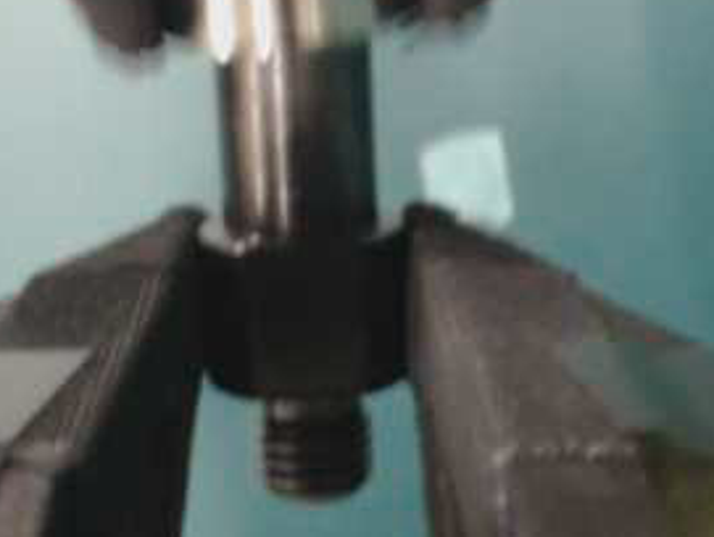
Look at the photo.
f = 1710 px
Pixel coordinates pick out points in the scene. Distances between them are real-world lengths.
I'm wondering how far the point at (275,377) is from the point at (704,201). Answer in a sentence.
From the point at (704,201) to the point at (275,377) it is 0.096m.
how far away is the point at (412,496) from the camera in this shot
Tell me briefly.
The point at (412,496) appears at a camera distance of 0.222m.
Is the point at (40,159) more in the foreground than the point at (314,259)? Answer yes or no.
No
From the camera, how far is the point at (551,80)? Answer in a sentence.
The point at (551,80) has a depth from the camera of 0.232m.
How far is the point at (275,377) from where the picture was taken? Answer in a sentence.
Relative to the camera, the point at (275,377) sits at a depth of 0.150m.
What's the range from the camera to the point at (704,201)? Answer in a sentence.
The z-distance from the camera to the point at (704,201) is 0.228m.
How far would I have to move to get from the point at (64,164) to the point at (314,259) in a straight line? Answer in a sentence.
As the crow flies, the point at (64,164) to the point at (314,259) is 0.095m.
